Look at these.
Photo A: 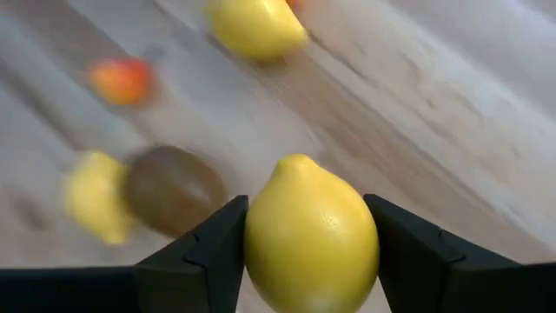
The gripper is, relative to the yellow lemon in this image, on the right.
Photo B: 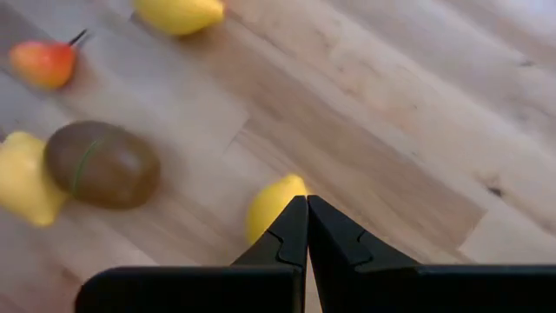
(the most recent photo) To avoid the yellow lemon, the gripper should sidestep right.
